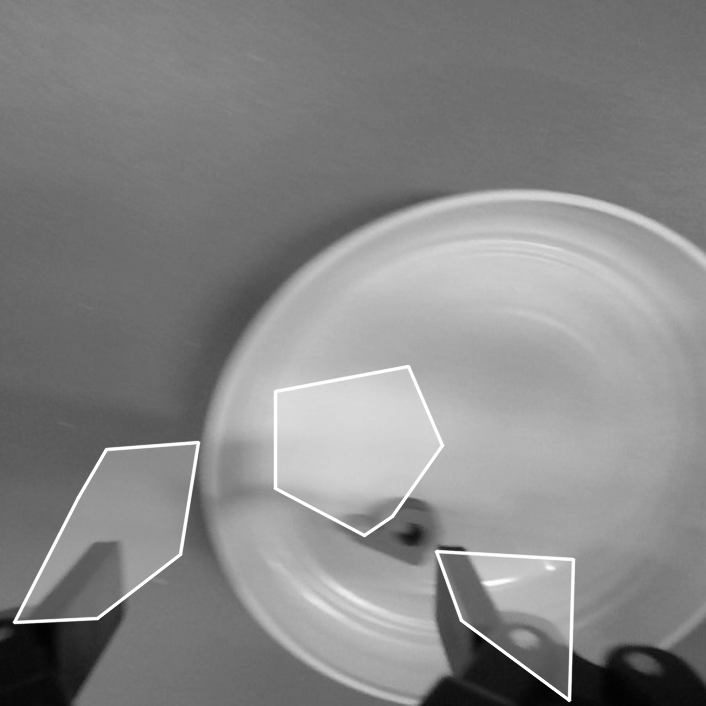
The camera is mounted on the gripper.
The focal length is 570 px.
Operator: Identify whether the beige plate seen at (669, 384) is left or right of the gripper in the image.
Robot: Right
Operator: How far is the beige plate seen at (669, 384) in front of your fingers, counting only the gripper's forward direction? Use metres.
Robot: ~0.042 metres
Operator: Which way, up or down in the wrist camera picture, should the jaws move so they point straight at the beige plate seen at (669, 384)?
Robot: Up
